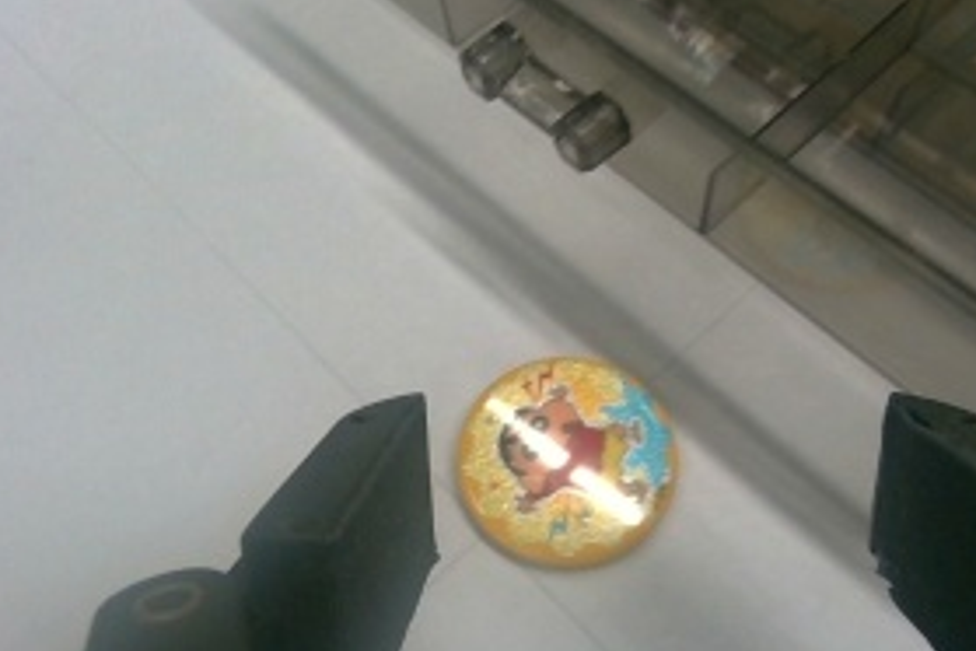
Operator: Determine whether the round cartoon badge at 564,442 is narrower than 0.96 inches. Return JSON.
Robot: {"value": false}
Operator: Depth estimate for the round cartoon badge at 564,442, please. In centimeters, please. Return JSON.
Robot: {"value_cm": 15.2}
